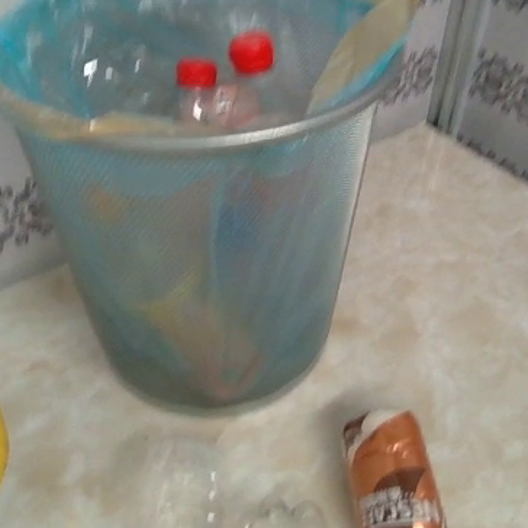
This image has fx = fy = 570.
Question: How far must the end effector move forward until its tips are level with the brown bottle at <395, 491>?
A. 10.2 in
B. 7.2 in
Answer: B.

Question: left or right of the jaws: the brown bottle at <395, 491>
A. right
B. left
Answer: A.

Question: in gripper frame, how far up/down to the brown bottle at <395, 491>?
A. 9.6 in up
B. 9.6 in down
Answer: B.

